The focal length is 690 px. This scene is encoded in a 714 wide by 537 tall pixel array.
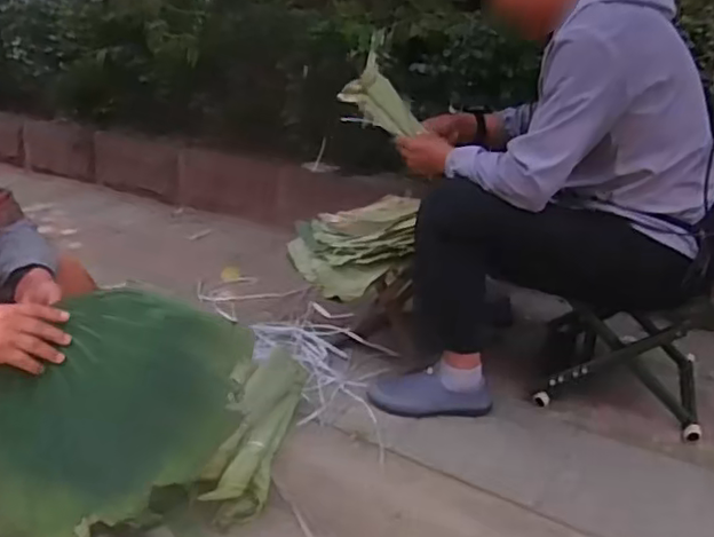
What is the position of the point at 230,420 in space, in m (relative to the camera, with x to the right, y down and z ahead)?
(-0.207, 0.247, 1.132)

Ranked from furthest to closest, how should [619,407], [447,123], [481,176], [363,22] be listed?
[363,22] > [447,123] > [619,407] > [481,176]

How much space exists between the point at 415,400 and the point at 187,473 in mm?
566

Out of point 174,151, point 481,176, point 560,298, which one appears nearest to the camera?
point 481,176

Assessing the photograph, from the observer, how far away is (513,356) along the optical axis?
1.687 meters

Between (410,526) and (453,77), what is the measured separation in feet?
4.146

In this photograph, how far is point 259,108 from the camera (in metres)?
2.409

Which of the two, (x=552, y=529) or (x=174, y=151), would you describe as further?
(x=174, y=151)

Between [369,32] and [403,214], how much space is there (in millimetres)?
797

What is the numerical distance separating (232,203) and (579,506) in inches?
68.79

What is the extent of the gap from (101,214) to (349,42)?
1.164 m

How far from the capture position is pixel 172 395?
110.2 cm

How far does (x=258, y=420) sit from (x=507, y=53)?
1.238 metres

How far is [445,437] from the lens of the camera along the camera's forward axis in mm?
1433

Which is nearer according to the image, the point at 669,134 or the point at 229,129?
the point at 669,134

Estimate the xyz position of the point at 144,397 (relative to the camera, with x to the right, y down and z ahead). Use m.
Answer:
(-0.335, 0.203, 1.089)

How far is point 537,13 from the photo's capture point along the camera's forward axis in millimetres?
1858

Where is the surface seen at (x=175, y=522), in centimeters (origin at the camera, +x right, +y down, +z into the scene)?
(-35.2, 49.0, 135.2)

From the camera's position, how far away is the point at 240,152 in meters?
2.518

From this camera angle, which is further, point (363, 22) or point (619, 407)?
point (363, 22)

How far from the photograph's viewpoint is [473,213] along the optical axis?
202.2cm

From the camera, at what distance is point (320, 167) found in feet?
8.095

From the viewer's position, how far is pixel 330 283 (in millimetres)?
1570
